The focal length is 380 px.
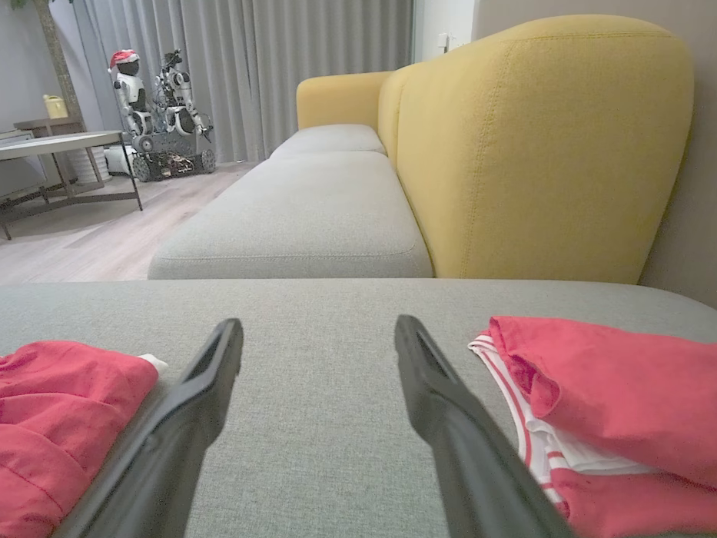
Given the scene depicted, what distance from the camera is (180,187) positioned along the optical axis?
2796 millimetres

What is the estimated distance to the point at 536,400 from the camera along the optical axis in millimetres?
248

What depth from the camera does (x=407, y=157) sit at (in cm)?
120.2

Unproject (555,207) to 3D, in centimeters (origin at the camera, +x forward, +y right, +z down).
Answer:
(59.1, 28.4, -8.9)

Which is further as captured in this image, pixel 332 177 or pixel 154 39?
pixel 154 39

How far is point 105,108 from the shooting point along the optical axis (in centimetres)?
349.5

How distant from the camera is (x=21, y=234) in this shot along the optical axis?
1884 millimetres

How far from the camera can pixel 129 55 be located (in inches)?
123.08

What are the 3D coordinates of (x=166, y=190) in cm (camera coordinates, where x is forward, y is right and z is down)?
(271.5, -142.9, -58.6)

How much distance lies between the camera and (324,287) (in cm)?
48.1

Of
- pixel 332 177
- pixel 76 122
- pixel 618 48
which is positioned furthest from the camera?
pixel 76 122

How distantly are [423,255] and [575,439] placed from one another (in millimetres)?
511

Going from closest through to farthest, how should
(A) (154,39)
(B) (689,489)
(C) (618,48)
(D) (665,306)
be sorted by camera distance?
(B) (689,489)
(D) (665,306)
(C) (618,48)
(A) (154,39)

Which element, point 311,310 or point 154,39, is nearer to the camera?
point 311,310

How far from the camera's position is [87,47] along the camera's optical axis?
327.4 cm

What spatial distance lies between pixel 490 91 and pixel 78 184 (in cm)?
333.7

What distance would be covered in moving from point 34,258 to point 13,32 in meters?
2.139

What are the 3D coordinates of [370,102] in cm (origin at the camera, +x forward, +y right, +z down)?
(277.2, 7.2, -116.5)

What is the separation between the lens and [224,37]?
337.0 cm

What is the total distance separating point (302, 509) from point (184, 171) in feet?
11.349

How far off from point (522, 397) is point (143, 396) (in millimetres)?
290

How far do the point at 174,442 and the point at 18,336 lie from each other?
0.467 meters

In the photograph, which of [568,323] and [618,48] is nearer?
[568,323]
